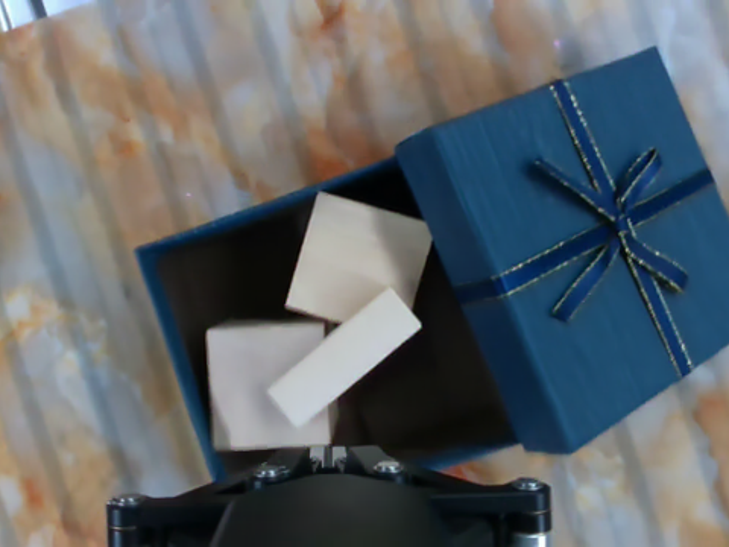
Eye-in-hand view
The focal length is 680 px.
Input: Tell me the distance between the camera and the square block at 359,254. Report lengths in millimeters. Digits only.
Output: 335
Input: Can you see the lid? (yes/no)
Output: Yes
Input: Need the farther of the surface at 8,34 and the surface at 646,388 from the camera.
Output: surface at 8,34
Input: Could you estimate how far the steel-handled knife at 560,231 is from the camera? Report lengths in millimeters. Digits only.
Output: Not visible
